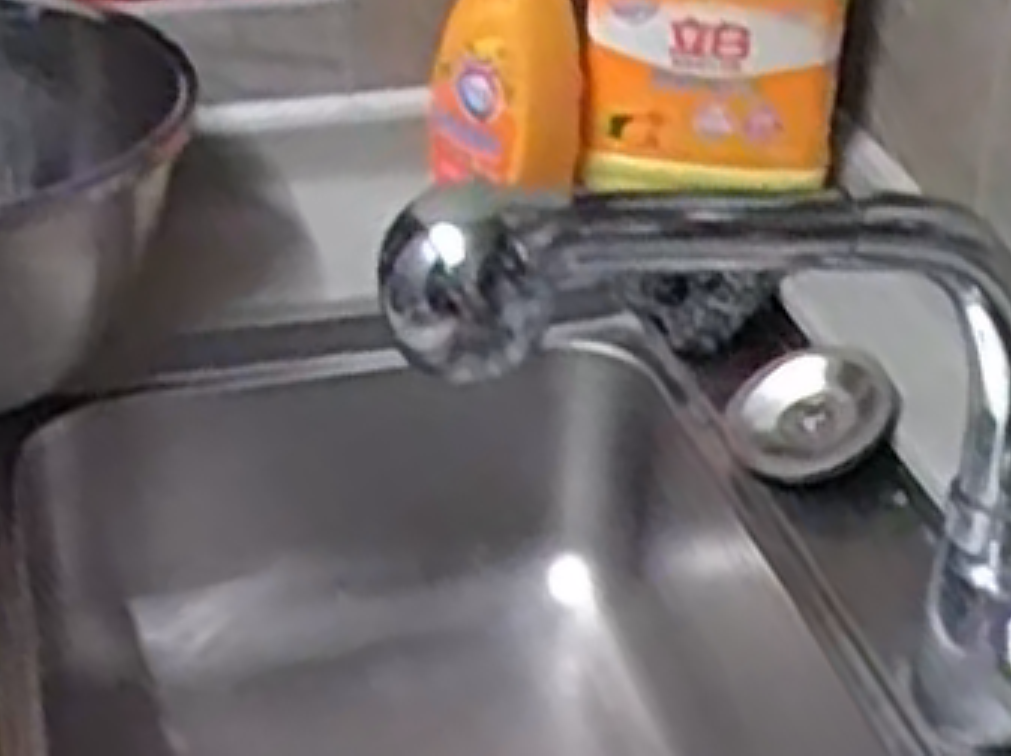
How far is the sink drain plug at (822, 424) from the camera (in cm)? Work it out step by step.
Edges: (723, 416), (897, 416)
Real size ≈ 8.5 cm
Apparent size = 897 − 723 = 174 px
Focal length ≈ 1860 px
Depth = focal length × real size / apparent size = 1860 × 8.5 / 174 = 90.9 cm
